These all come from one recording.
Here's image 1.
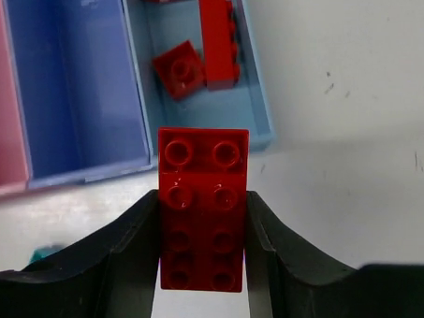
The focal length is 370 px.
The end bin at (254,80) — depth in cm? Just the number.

23.7

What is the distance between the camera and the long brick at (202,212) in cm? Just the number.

13.2

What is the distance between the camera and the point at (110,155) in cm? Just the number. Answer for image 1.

28.7

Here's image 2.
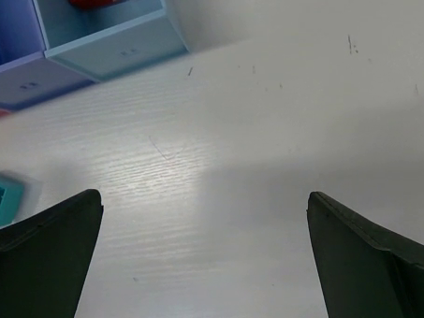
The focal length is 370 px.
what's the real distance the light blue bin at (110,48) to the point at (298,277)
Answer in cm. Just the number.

19.9

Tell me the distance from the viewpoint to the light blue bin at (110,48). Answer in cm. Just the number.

22.2

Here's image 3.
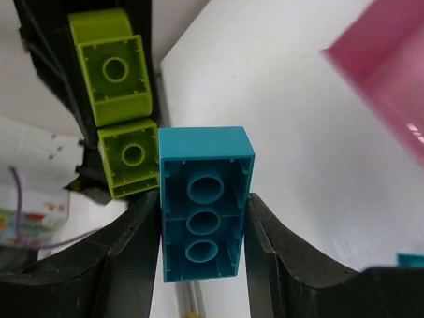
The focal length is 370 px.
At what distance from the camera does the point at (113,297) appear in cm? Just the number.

7.9

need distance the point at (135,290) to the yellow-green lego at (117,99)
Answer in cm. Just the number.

12.2

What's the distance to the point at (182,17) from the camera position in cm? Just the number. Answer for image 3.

72.8

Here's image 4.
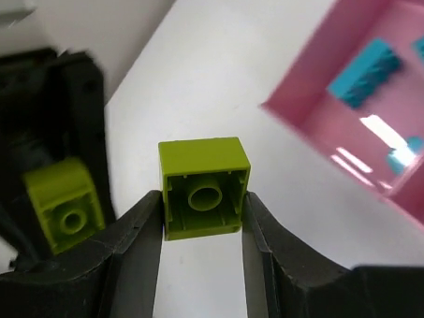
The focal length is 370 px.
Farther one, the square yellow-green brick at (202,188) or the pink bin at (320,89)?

pink bin

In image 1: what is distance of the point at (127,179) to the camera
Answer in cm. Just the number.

28.8

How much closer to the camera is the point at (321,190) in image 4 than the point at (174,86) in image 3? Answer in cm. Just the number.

33.7

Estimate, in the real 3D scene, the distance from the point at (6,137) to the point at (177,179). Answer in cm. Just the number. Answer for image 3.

44.8

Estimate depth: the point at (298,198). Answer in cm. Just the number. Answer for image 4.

38.8

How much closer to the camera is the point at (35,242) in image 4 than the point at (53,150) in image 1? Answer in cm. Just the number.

5.2

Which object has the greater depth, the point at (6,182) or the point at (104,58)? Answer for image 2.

point at (6,182)

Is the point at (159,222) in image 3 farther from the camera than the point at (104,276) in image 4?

Yes

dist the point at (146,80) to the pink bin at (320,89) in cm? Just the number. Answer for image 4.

36.1

